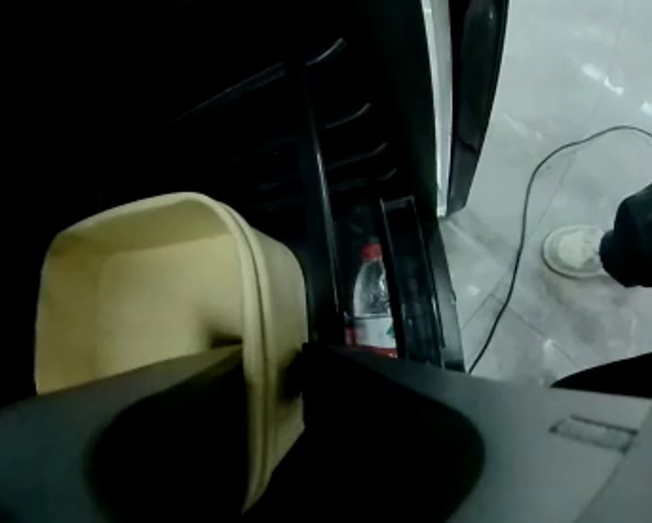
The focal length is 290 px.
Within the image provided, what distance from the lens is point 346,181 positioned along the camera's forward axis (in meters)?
0.343

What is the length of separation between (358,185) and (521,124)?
1.952 ft

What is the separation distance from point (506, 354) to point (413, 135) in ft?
1.925

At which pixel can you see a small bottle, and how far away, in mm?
(371, 295), 429 mm

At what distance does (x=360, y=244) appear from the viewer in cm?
44.6

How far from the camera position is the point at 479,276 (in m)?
0.653

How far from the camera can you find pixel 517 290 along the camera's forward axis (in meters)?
0.624

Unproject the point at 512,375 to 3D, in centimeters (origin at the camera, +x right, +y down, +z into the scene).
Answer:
(42.5, 26.8, 61.2)

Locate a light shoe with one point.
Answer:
(580, 248)

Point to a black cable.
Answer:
(533,183)

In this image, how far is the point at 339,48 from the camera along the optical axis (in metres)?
0.143

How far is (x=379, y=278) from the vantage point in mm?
435

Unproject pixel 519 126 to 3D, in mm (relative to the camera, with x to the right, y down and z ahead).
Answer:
(512, -321, 633)

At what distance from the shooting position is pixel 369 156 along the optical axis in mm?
292

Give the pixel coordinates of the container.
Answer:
(158,288)

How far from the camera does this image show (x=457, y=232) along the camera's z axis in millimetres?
675

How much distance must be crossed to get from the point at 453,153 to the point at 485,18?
8.37 inches
